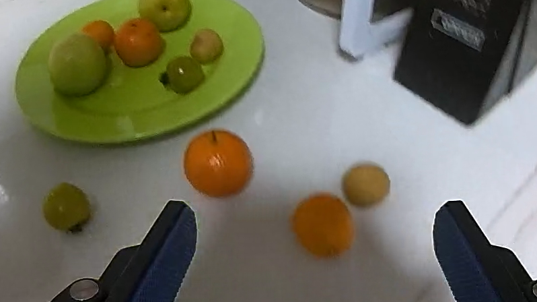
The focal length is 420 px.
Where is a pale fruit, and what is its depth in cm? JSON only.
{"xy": [367, 184], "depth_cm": 23.6}
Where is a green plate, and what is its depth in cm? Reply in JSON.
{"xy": [215, 95], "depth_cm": 29.3}
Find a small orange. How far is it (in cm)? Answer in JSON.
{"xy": [323, 224], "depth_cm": 20.9}
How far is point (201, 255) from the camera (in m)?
0.214
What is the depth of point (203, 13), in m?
0.393
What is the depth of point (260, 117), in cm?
30.5
